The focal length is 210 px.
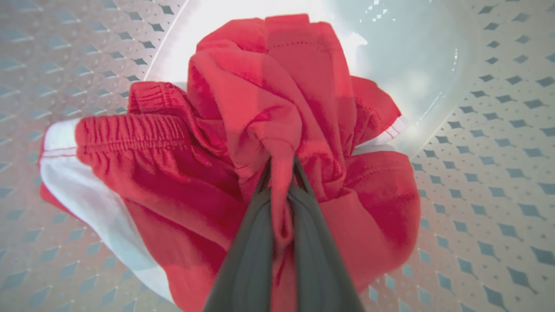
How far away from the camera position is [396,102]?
6.36 inches

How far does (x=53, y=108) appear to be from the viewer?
3.73 inches

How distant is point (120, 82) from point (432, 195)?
0.671 feet

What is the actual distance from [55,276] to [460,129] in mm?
253

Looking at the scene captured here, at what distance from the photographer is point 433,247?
0.393ft

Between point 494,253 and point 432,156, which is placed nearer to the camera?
point 494,253

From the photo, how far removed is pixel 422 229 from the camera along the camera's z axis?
0.428 ft

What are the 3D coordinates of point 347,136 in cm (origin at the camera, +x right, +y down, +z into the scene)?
(4.4, -0.9, 13.6)

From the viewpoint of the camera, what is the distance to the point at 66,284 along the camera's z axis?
0.332ft

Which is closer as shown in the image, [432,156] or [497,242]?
[497,242]

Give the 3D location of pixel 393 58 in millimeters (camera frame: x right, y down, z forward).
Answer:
(83, -66, 152)

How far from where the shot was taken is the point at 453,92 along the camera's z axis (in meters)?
0.152

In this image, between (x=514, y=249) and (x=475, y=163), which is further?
(x=475, y=163)

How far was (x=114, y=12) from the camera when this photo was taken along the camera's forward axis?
0.093 meters

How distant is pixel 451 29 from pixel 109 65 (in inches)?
8.25

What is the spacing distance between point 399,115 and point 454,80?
0.149ft

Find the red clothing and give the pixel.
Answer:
(243, 108)

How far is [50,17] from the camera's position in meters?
0.073
